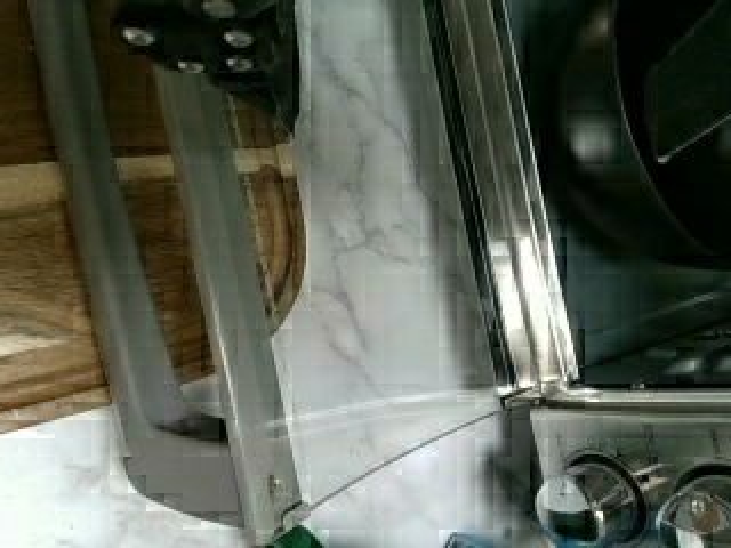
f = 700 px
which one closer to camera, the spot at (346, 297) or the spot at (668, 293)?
the spot at (346, 297)
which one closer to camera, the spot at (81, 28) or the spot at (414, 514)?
the spot at (81, 28)
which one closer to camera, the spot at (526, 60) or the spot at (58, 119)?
the spot at (58, 119)
